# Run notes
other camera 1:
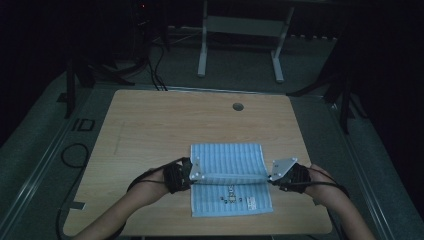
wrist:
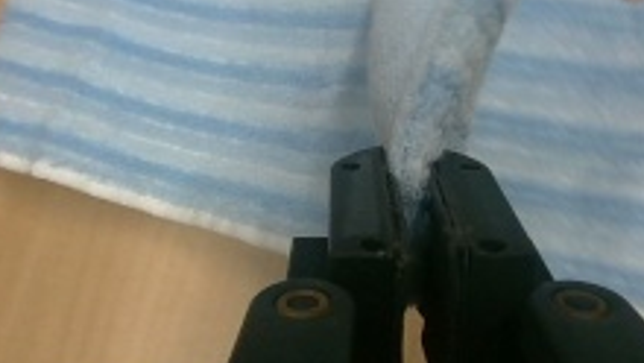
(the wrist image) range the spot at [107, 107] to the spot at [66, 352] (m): 0.086
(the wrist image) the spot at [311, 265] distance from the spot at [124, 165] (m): 0.147
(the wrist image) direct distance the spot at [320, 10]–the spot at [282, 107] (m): 0.035
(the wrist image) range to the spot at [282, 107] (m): 0.209
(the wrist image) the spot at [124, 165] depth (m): 0.222
